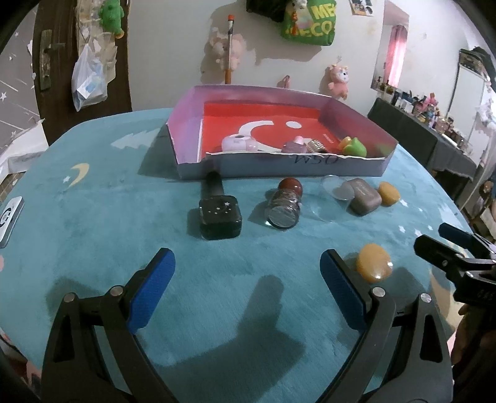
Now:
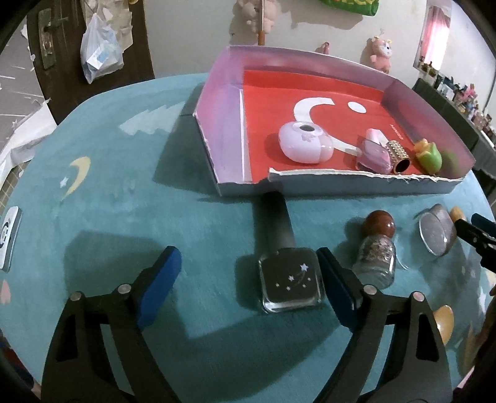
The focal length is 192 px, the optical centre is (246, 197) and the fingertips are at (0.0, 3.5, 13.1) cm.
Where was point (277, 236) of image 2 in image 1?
[212, 192]
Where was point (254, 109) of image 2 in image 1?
[210, 132]
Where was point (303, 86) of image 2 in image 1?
[252, 113]
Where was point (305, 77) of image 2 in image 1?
[255, 106]
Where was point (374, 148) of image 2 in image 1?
[293, 145]
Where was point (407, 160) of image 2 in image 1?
[325, 151]
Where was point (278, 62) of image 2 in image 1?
[235, 96]
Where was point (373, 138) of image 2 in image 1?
[296, 140]
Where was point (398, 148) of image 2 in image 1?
[318, 144]
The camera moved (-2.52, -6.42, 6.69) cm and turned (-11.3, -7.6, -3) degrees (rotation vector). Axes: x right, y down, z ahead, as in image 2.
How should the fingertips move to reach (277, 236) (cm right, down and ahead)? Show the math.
In image 1: (212, 192)
Lens distortion: small
Corrected for the turn = (212, 192) rotated by (11.3, 7.6, 3) degrees = (239, 153)
Shift in y = 153 - 236 = -83 px
Pixels from centre = 153 - 197 = -44 px
Depth = (focal length · move down - pixels from centre · move ahead) / shift = (192 · (-6.42) - (-44) · 6.69) / (-83) = (-1232.64 - (-294.36)) / (-83) = -938.28 / (-83) = 11.3 cm
Right of the camera = (x - centre x) · depth / focal length = (277 - 246) · 11.3 / 192 = 1.8 cm
Down from the camera = (y - centre y) · depth / focal length = (236 - 197) · 11.3 / 192 = 2.3 cm
Offset = (right, down, depth) - fingertips = (1.8, 2.3, 11.3) - (0.0, 3.5, 13.1) = (1.8, -1.2, -1.8) cm
Between the fingers? maybe
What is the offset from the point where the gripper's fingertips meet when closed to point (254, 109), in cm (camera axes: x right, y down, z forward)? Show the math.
In image 1: (210, 132)
Lens distortion: small
Corrected for the turn = (210, 132) rotated by (11.3, 7.6, 3) degrees = (239, 86)
Shift in y = 86 - 109 = -23 px
Pixels from centre = 86 - 197 = -111 px
Depth = (focal length · move down - pixels from centre · move ahead) / shift = (192 · (-6.42) - (-111) · 6.69) / (-23) = (-1232.64 - (-742.59)) / (-23) = -490.05 / (-23) = 21.3 cm
Right of the camera ≈ 1.0 cm
Down from the camera ≈ -10.5 cm
Offset = (right, down, depth) - fingertips = (1.0, -10.5, 21.3) - (0.0, 3.5, 13.1) = (1.0, -14.0, 8.2) cm
Between the fingers? no
